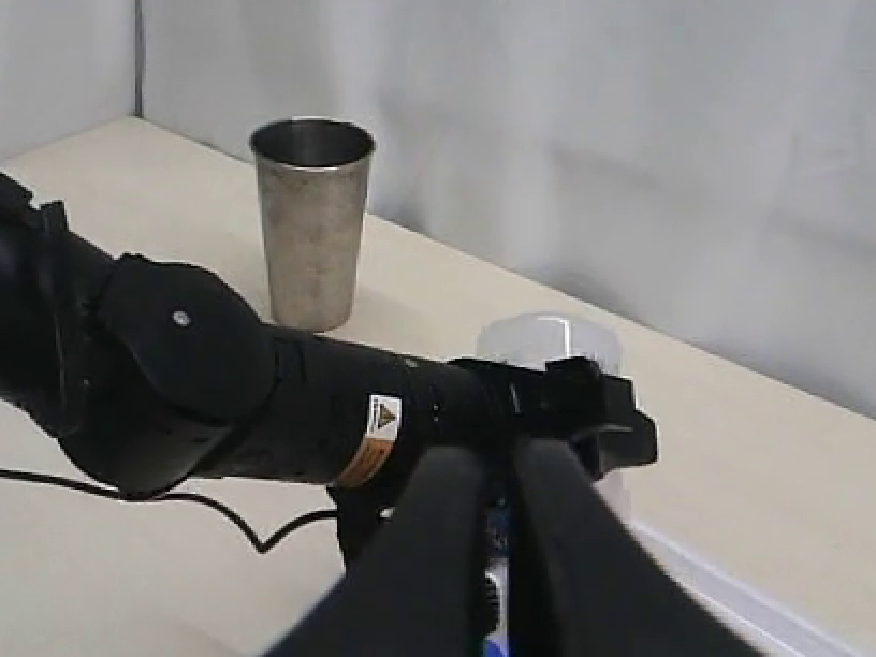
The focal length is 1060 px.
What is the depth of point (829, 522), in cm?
69.4
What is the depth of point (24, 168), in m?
1.01
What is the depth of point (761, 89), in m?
0.75
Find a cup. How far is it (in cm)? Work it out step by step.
Pixel: (308, 222)
Opposite edges: (263, 225), (361, 225)
Size in the image = 361 − 263 = 98 px
Actual size ≈ 7.2 cm
Distance = focal length × actual size / size in the image = 1060 × 7.2 / 98 = 77.9 cm
